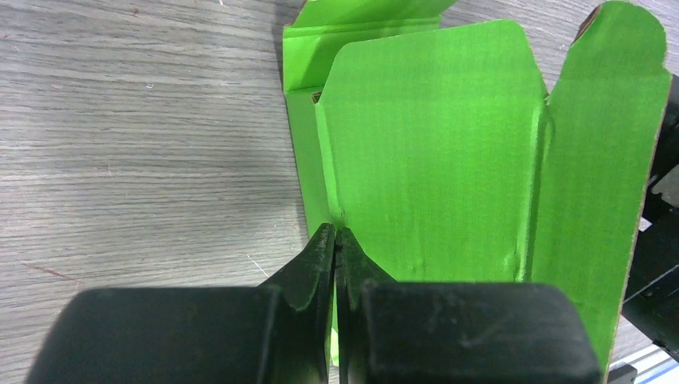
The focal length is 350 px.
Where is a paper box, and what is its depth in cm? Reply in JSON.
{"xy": [477, 171], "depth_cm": 10.8}
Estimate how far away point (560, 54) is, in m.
0.23
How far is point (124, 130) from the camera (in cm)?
13.0
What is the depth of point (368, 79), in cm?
11.6
